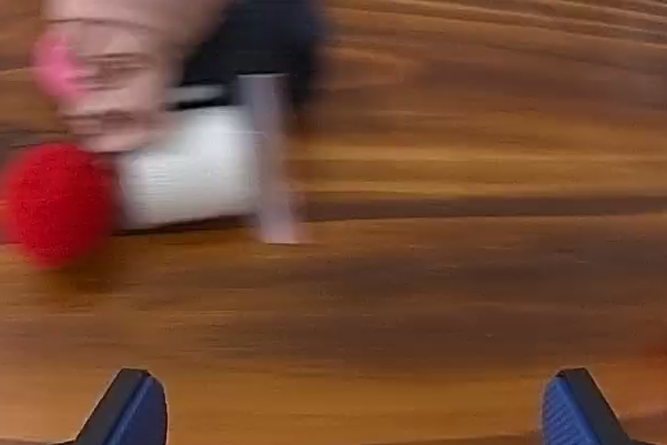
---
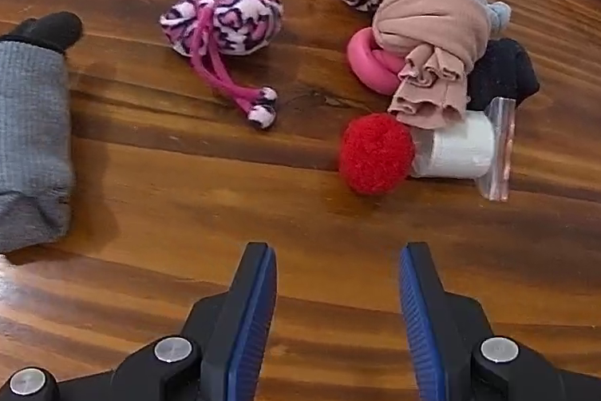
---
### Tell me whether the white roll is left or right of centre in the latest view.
right

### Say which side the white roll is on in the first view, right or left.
left

